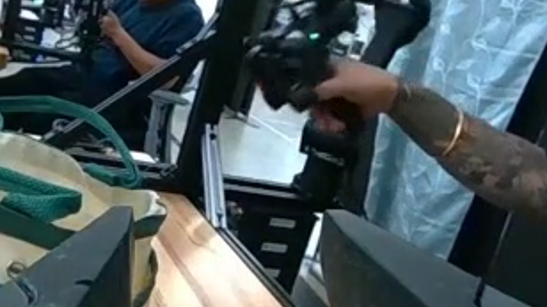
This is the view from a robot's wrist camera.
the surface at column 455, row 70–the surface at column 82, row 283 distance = 237 cm.
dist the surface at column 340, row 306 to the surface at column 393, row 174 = 234 cm.
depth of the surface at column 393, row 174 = 240 cm.
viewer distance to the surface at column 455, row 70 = 231 cm.
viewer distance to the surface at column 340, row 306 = 10 cm.
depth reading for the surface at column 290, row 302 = 59 cm.
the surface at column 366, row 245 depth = 9 cm.
